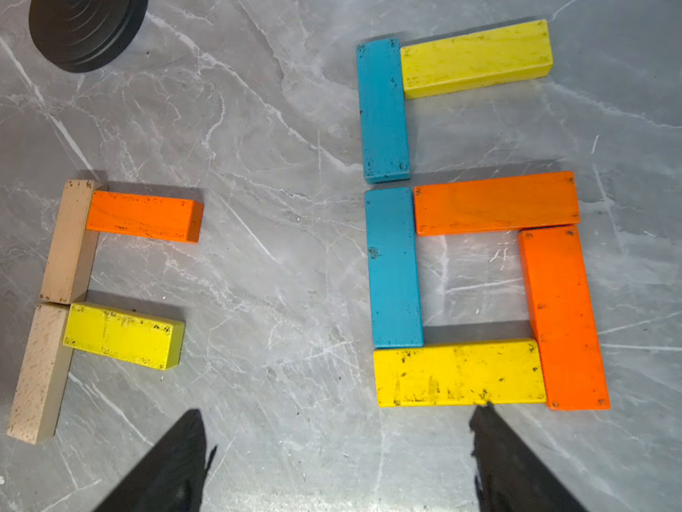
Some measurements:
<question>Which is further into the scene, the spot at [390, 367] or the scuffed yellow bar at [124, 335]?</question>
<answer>I'd go with the scuffed yellow bar at [124, 335].</answer>
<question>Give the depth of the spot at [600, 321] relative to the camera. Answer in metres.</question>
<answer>About 0.213 m.</answer>
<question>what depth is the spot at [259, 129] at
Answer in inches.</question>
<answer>10.7 in or so.</answer>
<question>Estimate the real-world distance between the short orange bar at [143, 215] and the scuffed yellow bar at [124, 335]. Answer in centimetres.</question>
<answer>I'd say 8.0 cm.</answer>
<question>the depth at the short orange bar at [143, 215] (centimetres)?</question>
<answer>About 27.2 cm.</answer>
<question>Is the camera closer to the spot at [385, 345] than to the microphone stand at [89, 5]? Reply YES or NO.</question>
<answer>YES</answer>
